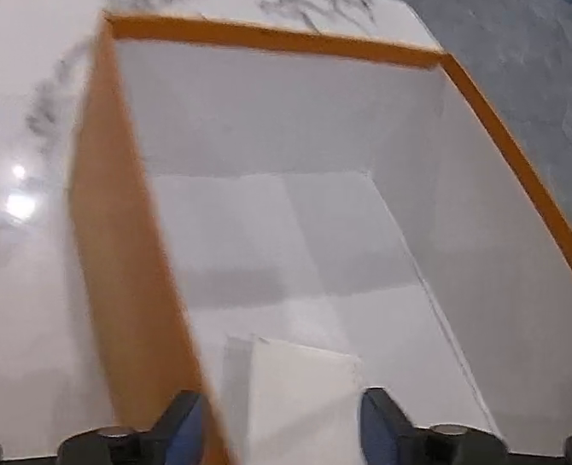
Pixel (x=137, y=392) has a depth from the camera of 22.8cm.
Weighing pixel (x=553, y=45) against pixel (x=285, y=399) for camera distance, the nearer is pixel (x=285, y=399).
Checking pixel (x=527, y=59) against pixel (x=24, y=334), the farther from the camera turns out to be pixel (x=527, y=59).
From pixel (x=285, y=399) to pixel (x=209, y=87) it is 16.0cm.
Relative to the camera, pixel (x=209, y=87) sits at a depth of 29.8cm.
Pixel (x=509, y=258) has a depth from the camera of 32.4cm.
